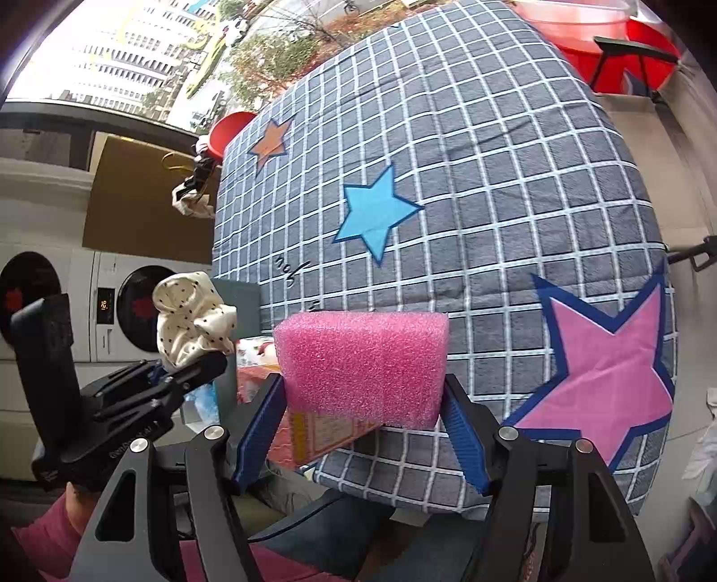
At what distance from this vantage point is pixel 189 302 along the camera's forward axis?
17.2 centimetres

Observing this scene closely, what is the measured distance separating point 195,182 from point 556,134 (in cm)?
120.1

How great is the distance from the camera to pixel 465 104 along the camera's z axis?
0.259 meters

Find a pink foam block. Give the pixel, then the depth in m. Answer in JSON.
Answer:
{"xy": [363, 362], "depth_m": 0.103}

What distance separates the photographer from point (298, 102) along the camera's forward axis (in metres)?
0.449

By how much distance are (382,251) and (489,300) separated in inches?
5.46

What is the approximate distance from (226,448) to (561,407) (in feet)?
0.881

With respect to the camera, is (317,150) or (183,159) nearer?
(317,150)

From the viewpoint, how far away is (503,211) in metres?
0.243

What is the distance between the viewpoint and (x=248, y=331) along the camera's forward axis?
1.437ft

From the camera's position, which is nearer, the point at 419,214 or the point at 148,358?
the point at 419,214

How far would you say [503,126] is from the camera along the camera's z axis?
0.768ft

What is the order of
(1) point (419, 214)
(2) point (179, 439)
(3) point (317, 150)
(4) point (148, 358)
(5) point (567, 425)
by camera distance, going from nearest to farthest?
(5) point (567, 425) < (1) point (419, 214) < (3) point (317, 150) < (2) point (179, 439) < (4) point (148, 358)

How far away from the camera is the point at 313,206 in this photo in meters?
0.399

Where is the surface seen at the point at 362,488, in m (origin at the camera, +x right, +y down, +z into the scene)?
(0.001, 0.228, 0.292)

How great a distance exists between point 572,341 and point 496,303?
8.6 cm

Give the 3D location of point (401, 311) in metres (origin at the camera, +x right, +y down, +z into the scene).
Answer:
(0.044, 0.006, 0.308)

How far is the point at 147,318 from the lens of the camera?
1191mm
